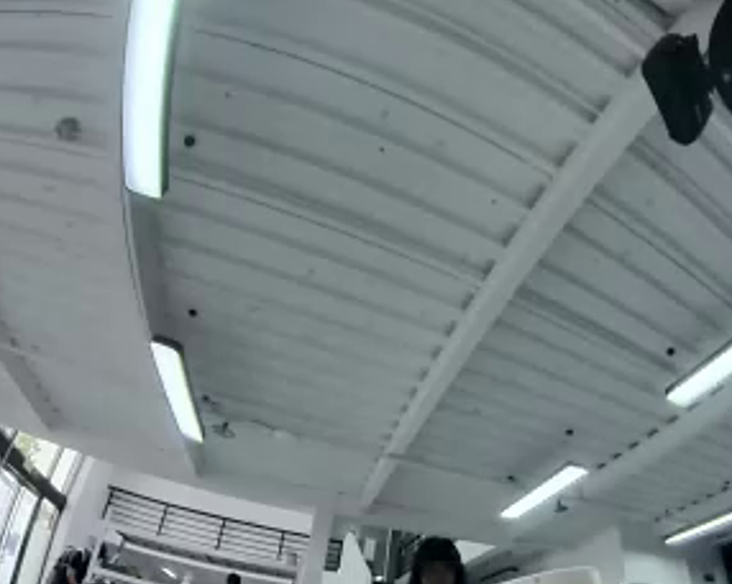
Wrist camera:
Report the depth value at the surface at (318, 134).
Estimated at 6.3 feet.
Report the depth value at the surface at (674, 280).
Estimated at 5.8 feet.
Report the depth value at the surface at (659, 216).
Estimated at 5.3 feet.
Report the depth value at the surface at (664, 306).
Estimated at 6.1 feet.
